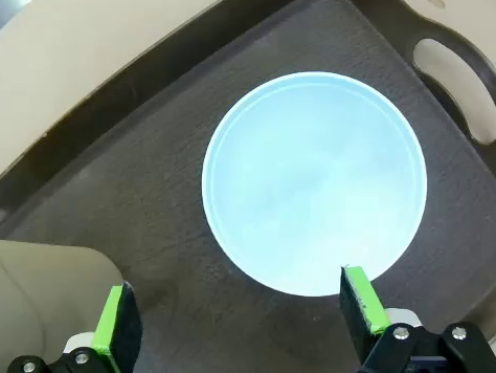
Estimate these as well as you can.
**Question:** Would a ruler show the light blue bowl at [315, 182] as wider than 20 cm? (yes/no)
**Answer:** no

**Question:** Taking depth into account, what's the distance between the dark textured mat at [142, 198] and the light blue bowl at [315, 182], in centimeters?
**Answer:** Around 12.1 cm.

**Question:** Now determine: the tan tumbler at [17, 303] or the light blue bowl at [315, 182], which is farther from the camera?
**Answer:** I think the light blue bowl.

